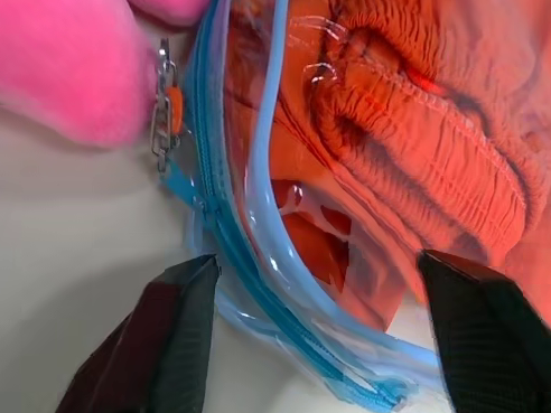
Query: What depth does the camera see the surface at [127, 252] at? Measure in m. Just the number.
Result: 0.117
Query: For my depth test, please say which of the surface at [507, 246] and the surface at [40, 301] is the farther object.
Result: surface at [507, 246]
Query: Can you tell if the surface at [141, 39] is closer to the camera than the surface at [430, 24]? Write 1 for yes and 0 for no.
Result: 1
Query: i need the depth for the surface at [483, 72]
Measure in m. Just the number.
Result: 0.145
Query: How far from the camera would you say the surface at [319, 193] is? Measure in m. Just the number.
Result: 0.119
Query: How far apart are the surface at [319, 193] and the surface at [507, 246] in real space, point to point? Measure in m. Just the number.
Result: 0.074
